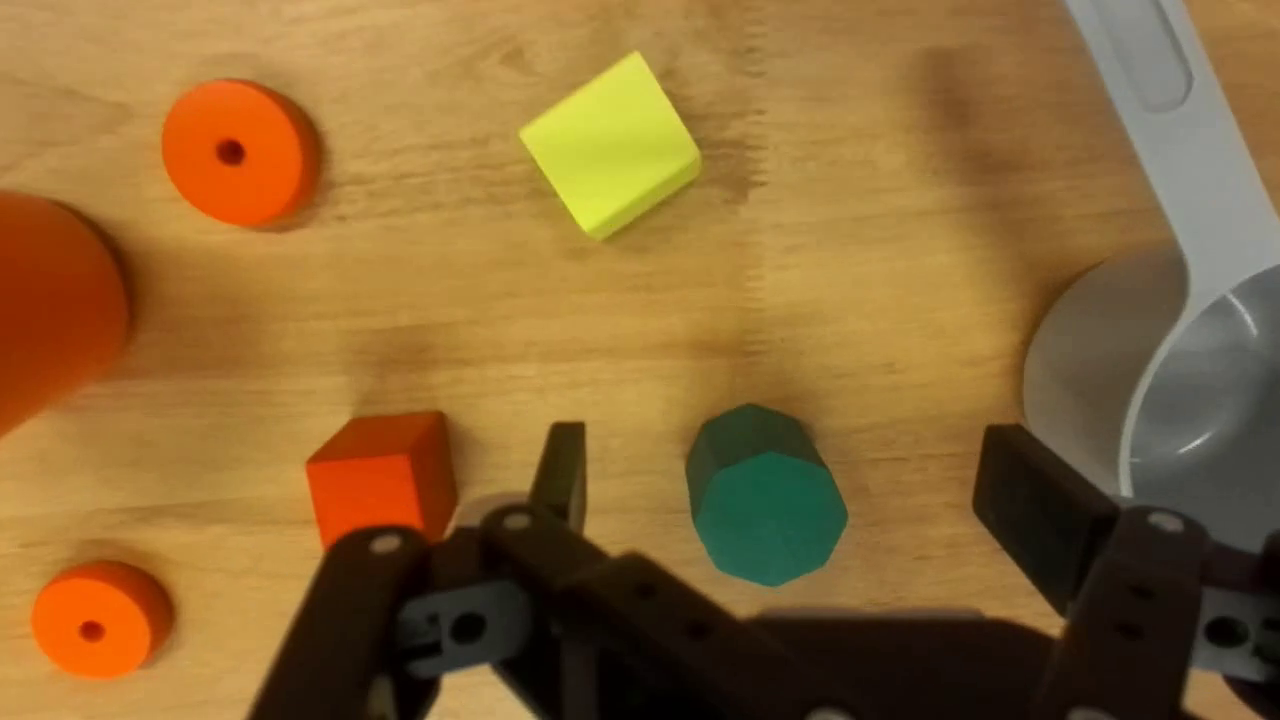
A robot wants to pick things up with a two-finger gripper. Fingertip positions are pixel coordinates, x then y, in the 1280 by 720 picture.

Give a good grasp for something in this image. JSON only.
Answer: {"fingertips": [[238, 35], [260, 262]]}

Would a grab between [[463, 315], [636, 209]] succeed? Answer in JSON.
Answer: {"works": false, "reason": "finger_hits_object"}

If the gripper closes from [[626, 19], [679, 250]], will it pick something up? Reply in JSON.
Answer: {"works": true}

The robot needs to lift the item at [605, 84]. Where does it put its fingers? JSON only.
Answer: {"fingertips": [[528, 212], [707, 93]]}

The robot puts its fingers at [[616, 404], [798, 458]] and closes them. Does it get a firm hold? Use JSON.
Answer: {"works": false, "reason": "finger_hits_object"}

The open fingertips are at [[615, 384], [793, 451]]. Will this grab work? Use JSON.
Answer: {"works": false, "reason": "finger_hits_object"}

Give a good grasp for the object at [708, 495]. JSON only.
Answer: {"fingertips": [[656, 511], [847, 434]]}

